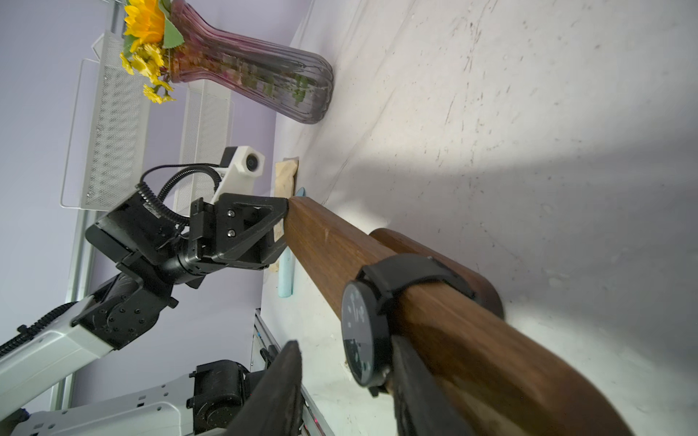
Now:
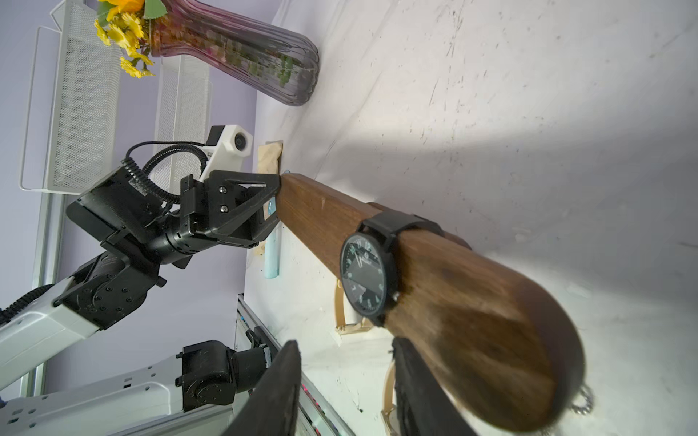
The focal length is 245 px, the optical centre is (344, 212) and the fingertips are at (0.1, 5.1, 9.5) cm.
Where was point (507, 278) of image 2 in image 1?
[544, 371]
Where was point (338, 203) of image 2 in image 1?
[341, 238]
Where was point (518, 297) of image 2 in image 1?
[560, 407]
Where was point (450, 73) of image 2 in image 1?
[468, 90]
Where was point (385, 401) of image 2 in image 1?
out of view
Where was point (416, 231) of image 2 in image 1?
[426, 285]
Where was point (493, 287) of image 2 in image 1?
[523, 385]
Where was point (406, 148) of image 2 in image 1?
[421, 170]
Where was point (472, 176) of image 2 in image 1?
[494, 205]
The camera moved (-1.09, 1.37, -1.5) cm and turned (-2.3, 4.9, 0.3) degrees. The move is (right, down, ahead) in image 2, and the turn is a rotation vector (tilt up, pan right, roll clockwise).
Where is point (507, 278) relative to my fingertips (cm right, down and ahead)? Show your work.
Match in image 1: (544, 371)
Lens distortion: small
Corrected for the turn = (544, 371) rotated by (2.3, -4.9, -0.3) degrees = (508, 347)
Parallax in y = 347 - 278 = 69 px
Pixels from centre = 347 - 212 = 135 px
Depth = (focal length * move down - pixels from centre * move ahead) / parallax = (245 * 1.37 - 135 * (-1.5)) / 69 = (335.65 - (-202.5)) / 69 = 538.15 / 69 = 7.8 cm
Right of the camera = (x - centre x) * depth / focal length = (507 - 344) * 7.8 / 245 = 5.2 cm
Down from the camera = (y - centre y) * depth / focal length = (278 - 212) * 7.8 / 245 = 2.1 cm
Offset = (right, down, depth) - fingertips = (5.2, 2.1, 7.8) - (0.1, 5.1, 9.5) = (5.1, -3.0, -1.7) cm
Would closing now pinch that exact spot? no
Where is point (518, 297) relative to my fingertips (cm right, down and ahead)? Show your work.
Match in image 1: (560, 407)
Lens distortion: small
Corrected for the turn = (560, 407) rotated by (2.3, -4.9, -0.3) degrees = (521, 378)
Parallax in y = 378 - 297 = 81 px
Pixels from centre = 378 - 212 = 166 px
Depth = (focal length * move down - pixels from centre * move ahead) / parallax = (245 * 1.37 - 166 * (-1.5)) / 81 = (335.65 - (-249)) / 81 = 584.65 / 81 = 7.2 cm
Right of the camera: about 5.1 cm
Down from the camera: about 2.3 cm
Offset = (right, down, depth) - fingertips = (5.1, 2.3, 7.2) - (0.1, 5.1, 9.5) = (5.0, -2.8, -2.3) cm
Would closing now pinch that exact spot? no
